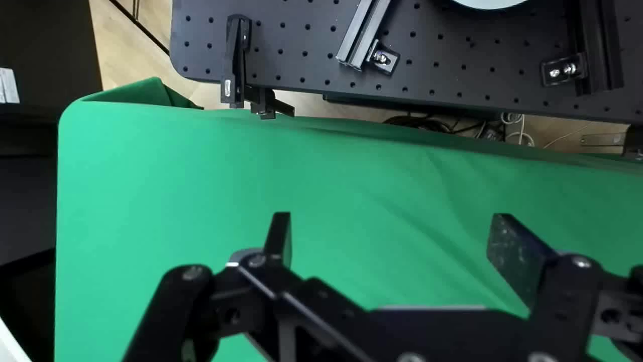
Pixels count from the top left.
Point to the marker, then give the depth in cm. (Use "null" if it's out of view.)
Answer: null
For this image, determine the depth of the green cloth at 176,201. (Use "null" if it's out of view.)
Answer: 65.8 cm.
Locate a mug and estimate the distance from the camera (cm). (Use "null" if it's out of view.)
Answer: null
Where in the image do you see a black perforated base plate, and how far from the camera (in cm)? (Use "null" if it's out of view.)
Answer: 301,56, 45.6 cm
